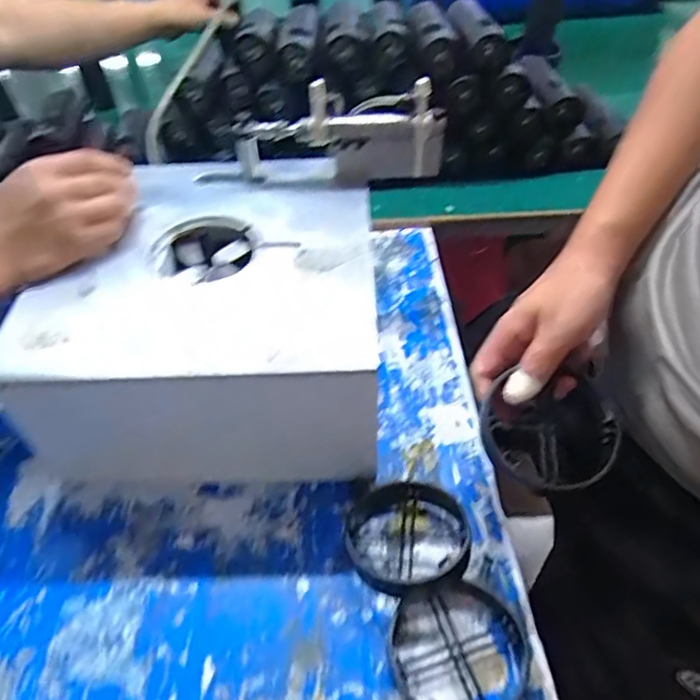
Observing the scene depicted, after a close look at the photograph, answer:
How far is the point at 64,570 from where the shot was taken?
478mm

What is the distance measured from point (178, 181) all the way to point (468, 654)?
510 millimetres

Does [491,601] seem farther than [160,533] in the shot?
No

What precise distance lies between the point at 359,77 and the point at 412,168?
0.247 m

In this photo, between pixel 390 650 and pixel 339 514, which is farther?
pixel 339 514

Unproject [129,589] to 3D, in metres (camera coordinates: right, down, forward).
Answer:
(-0.181, 0.197, 0.465)

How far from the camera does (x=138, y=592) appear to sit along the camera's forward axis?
0.463 meters

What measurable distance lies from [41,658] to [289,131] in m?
0.498

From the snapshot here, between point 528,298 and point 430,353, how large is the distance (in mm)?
202

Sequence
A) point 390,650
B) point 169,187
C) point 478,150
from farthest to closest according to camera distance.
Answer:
1. point 478,150
2. point 169,187
3. point 390,650

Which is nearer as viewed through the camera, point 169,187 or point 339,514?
point 339,514

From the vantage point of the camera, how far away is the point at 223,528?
1.652ft

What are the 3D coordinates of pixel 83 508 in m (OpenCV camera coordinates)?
(-0.244, 0.145, 0.516)

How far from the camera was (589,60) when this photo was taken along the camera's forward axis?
1.291 m

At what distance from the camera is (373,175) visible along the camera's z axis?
58.8cm

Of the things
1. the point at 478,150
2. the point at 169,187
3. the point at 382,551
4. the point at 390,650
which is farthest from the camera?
the point at 478,150

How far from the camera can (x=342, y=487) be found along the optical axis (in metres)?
0.527

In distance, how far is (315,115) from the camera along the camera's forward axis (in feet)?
1.763

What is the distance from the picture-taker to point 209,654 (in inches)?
17.08

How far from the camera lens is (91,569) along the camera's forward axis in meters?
0.478

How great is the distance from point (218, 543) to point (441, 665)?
20.6 centimetres

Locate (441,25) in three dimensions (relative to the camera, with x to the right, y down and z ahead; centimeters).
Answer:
(11.7, -41.9, 73.3)

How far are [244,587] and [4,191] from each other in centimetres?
38.0
